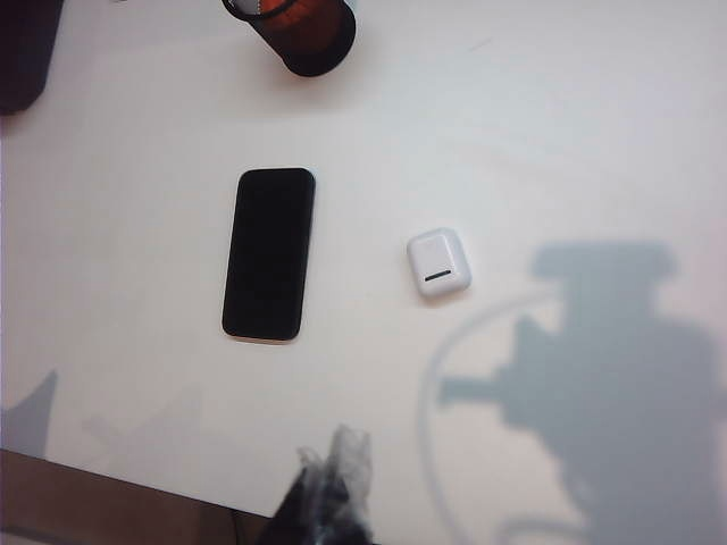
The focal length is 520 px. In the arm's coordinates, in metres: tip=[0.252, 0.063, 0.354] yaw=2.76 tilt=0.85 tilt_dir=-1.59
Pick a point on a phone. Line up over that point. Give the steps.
Phone: pixel (274, 209)
Going straight down, the gripper lands at: (526, 415)
Gap right in the picture ≈ -0.221 m
Gap up in the picture ≈ 0.182 m
Picture right, in the arm's axes = (cos(yaw), sin(yaw)) = (cos(2.76), sin(2.76)) = (-0.928, 0.372)
Picture up, in the arm's axes = (-sin(yaw), cos(yaw)) = (-0.372, -0.928)
Move = gap right × picture right + gap up × picture up = -0.221 × (-0.928, 0.372) + 0.182 × (-0.372, -0.928) = (0.137, -0.251) m
Goal = tip + move = (0.252, 0.063) + (0.137, -0.251) = (0.389, -0.188) m
Distance to move = √(0.137² + (-0.251)²) = 0.286 m
Lined up before moving (within 0.02 m)? 0.286 ≥ 0.02, so no
